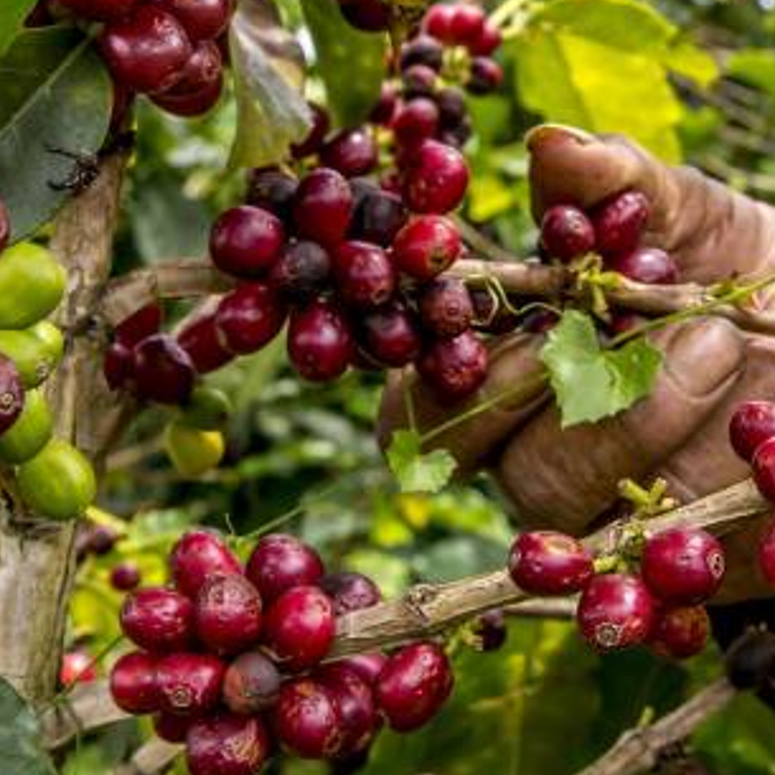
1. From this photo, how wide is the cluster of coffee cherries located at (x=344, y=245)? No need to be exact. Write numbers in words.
six centimetres
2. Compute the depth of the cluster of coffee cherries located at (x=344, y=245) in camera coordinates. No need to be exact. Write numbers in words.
forty-seven centimetres
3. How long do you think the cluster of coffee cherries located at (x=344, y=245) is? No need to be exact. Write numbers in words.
nine centimetres
